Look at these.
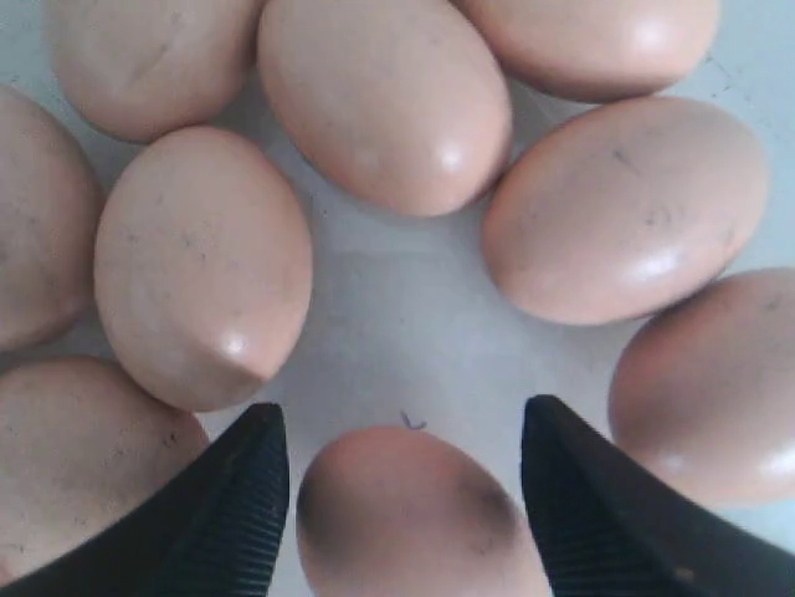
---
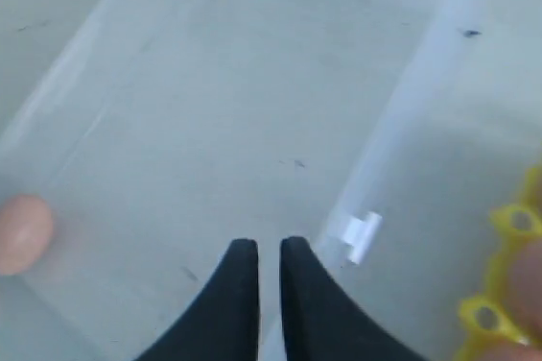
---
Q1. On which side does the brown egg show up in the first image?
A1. Right.

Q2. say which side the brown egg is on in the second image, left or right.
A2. Left.

